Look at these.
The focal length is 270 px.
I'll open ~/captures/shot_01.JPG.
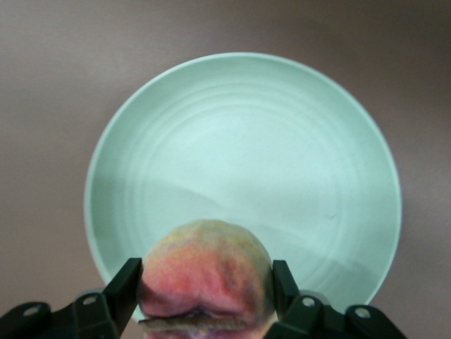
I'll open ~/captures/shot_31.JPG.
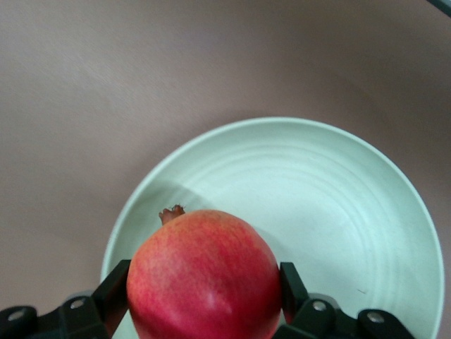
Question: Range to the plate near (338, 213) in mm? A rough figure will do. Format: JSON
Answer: {"result_mm": 200}

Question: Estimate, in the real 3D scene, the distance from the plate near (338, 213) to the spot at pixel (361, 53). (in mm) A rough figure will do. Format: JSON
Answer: {"result_mm": 119}

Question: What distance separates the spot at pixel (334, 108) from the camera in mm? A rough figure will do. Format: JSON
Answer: {"result_mm": 202}

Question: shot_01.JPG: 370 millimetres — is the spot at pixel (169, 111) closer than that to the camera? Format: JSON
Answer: {"result": true}

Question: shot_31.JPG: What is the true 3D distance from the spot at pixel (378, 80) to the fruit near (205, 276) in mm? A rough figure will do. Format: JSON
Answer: {"result_mm": 189}

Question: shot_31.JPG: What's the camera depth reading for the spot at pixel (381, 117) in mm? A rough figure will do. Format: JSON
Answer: {"result_mm": 205}

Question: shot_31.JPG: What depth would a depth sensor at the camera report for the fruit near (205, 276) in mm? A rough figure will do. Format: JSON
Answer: {"result_mm": 114}

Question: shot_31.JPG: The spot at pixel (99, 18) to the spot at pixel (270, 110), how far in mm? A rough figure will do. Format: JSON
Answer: {"result_mm": 136}

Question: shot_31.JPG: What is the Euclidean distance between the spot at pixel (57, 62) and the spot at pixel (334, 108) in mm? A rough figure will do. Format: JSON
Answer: {"result_mm": 200}

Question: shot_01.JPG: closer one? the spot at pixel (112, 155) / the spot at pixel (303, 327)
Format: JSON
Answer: {"result": "spot at pixel (303, 327)"}

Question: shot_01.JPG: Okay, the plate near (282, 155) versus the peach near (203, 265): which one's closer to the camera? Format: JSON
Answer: {"result": "peach"}

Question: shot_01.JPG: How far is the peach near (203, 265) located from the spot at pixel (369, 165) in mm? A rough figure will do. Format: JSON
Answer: {"result_mm": 141}

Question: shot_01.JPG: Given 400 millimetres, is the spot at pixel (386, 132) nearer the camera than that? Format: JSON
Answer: {"result": true}

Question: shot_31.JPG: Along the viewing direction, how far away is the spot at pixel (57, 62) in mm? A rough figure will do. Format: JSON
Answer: {"result_mm": 187}

